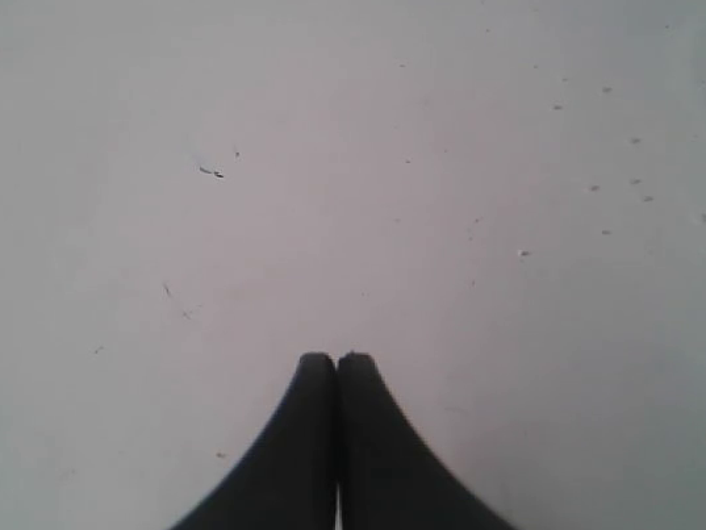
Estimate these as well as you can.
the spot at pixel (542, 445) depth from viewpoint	22 centimeters
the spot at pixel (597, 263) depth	26 centimeters
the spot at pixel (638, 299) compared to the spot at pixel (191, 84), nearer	the spot at pixel (638, 299)
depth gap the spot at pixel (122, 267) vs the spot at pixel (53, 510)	6 centimeters
